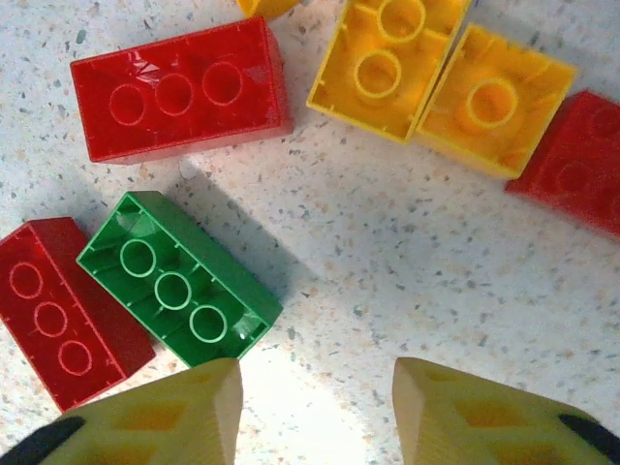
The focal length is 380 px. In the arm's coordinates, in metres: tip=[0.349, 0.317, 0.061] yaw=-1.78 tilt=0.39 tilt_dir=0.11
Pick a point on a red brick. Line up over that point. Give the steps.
Red brick: pixel (62, 310)
Spot straight below the gripper: (332, 319)
Gap right in the picture ~ -0.093 m
Gap up in the picture ~ 0.006 m
Picture right, in the arm's axes = (cos(yaw), sin(yaw)) = (cos(-1.78), sin(-1.78)) = (-0.208, -0.978)
Picture up, in the arm's axes = (-sin(yaw), cos(yaw)) = (0.978, -0.208)
Move = gap right * picture right + gap up * picture up = -0.093 * (-0.208, -0.978) + 0.006 * (0.978, -0.208) = (0.025, 0.090) m
Goal = tip + move = (0.349, 0.317) + (0.025, 0.090) = (0.374, 0.407) m
Distance to move = sqrt(0.025**2 + 0.090**2) = 0.093 m
Already lined up (within 0.02 m)? 0.093 >= 0.02, so no
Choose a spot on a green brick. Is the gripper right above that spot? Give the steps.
Green brick: pixel (180, 281)
Spot straight below the gripper: (332, 319)
Gap right in the picture ~ -0.052 m
Gap up in the picture ~ 0.017 m
Picture right, in the arm's axes = (cos(yaw), sin(yaw)) = (cos(-1.78), sin(-1.78)) = (-0.208, -0.978)
Picture up, in the arm's axes = (-sin(yaw), cos(yaw)) = (0.978, -0.208)
Move = gap right * picture right + gap up * picture up = -0.052 * (-0.208, -0.978) + 0.017 * (0.978, -0.208) = (0.027, 0.047) m
Goal = tip + move = (0.349, 0.317) + (0.027, 0.047) = (0.376, 0.364) m
Distance to move = sqrt(0.027**2 + 0.047**2) = 0.054 m
Lined up (within 0.02 m)? 0.054 >= 0.02, so no
